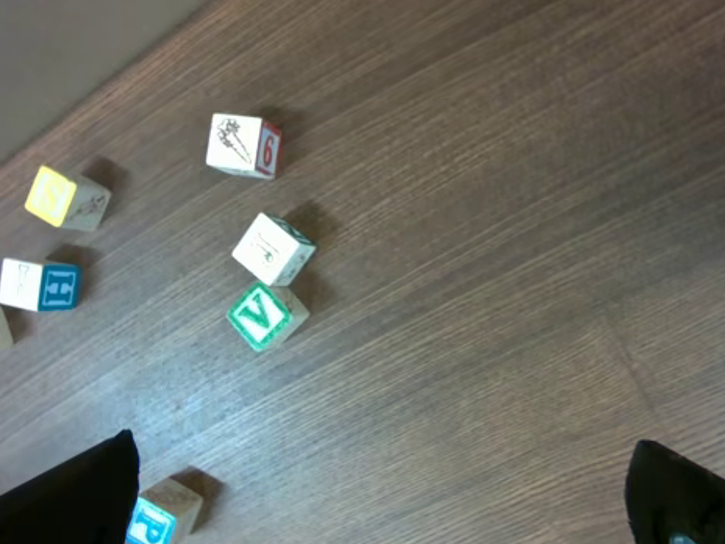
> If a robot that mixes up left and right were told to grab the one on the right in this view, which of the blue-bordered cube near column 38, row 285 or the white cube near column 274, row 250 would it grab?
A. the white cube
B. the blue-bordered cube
B
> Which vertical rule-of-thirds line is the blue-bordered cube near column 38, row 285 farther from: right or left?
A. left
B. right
B
